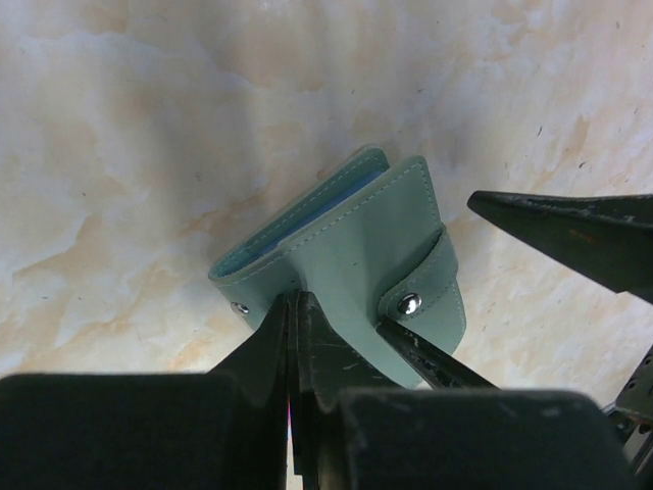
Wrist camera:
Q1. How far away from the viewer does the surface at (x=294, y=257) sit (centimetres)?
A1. 13.7 centimetres

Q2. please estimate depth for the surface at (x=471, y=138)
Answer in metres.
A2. 0.178 metres

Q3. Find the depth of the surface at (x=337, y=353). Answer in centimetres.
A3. 9.3 centimetres

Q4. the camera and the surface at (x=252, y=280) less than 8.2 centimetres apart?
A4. no

